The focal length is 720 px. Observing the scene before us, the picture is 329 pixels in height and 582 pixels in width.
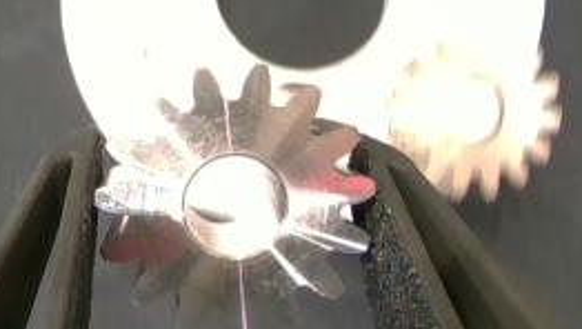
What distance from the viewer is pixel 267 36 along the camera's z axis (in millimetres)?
217

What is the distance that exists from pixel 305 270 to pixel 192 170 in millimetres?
22

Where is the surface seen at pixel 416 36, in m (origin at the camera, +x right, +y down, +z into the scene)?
(0.035, -0.037, 0.219)

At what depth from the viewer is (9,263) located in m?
0.086

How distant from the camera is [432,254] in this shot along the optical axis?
103mm

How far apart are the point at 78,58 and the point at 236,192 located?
11.6cm

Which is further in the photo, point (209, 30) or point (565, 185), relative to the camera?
point (565, 185)

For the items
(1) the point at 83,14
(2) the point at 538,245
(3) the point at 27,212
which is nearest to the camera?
(3) the point at 27,212

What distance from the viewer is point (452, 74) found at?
0.632 feet

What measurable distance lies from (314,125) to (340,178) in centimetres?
1.0

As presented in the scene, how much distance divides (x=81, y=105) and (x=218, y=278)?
0.404 feet

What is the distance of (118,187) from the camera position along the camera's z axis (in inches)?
4.05

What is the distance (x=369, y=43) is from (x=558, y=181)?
73mm

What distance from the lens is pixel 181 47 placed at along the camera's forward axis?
20.9cm

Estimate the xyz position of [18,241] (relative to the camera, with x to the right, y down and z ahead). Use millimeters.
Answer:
(-36, 10, 90)

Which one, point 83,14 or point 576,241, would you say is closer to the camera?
point 83,14

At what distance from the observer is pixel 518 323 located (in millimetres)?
89

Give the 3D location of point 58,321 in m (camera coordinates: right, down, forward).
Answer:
(-0.026, 0.018, 0.078)

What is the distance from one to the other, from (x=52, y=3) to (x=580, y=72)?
0.527ft

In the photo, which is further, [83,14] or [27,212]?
[83,14]

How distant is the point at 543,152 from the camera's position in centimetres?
19.6

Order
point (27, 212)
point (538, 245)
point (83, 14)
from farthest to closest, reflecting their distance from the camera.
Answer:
point (538, 245)
point (83, 14)
point (27, 212)

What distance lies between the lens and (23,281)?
0.291 ft
